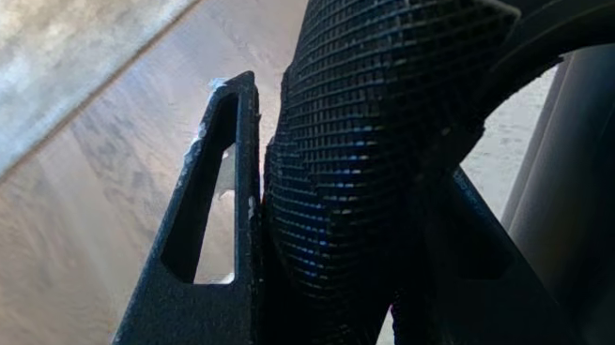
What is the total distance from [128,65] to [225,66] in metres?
0.354

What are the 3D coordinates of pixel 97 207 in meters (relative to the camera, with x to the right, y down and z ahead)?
(-0.566, 0.091, 1.575)

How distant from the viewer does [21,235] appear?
1.635 meters

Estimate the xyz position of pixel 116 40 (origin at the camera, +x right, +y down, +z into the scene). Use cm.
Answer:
(-58.7, -40.6, 176.6)

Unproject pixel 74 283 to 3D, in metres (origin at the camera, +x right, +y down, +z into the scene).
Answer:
(-0.599, 0.282, 1.515)

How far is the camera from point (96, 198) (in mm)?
1587

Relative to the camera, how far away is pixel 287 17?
1.566 metres

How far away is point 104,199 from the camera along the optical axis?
1.574m

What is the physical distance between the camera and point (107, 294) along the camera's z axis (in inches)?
57.93

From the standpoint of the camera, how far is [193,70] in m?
1.619

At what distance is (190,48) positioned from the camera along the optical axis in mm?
1651

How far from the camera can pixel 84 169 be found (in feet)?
5.367

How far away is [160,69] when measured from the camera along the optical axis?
1663 mm
